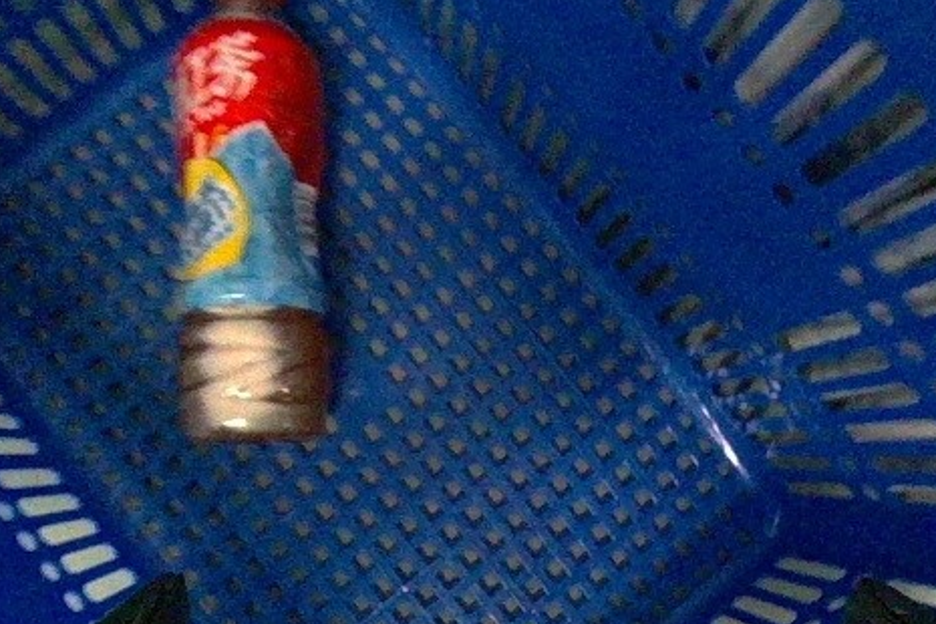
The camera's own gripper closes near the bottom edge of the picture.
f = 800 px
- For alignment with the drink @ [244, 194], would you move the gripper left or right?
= left
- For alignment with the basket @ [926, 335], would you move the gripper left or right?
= right
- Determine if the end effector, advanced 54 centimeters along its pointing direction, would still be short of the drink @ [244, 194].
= no
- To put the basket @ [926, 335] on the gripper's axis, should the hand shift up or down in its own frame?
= down
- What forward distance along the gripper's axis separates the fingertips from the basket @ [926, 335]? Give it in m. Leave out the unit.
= 0.147
